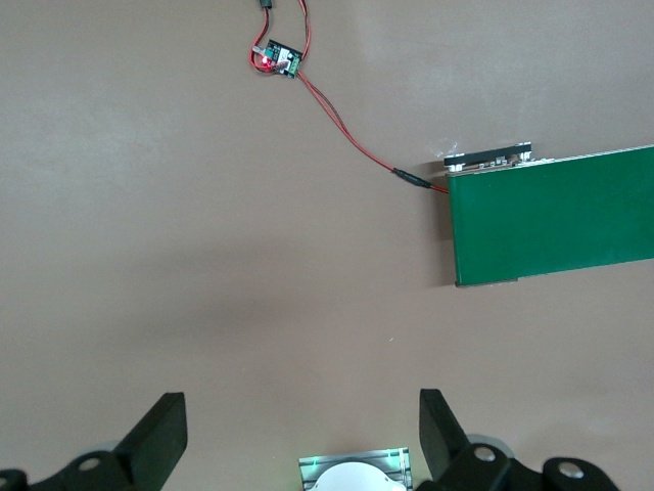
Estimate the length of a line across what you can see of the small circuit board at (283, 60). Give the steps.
True size ≈ 4.9 cm
Edge pixels: (265, 52), (299, 67)
Apparent size = √((299 − 265)² + (67 − 52)²) = 37 px
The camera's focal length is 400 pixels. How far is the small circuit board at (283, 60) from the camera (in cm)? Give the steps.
Depth = focal length × true size ÷ apparent size = 400 × 4.9 ÷ 37 = 53.0 cm
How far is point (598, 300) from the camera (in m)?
0.613
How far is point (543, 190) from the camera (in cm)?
50.5
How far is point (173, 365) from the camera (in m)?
0.660
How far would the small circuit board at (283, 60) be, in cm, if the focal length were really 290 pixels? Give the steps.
Depth = focal length × true size ÷ apparent size = 290 × 4.9 ÷ 37 = 38.4 cm
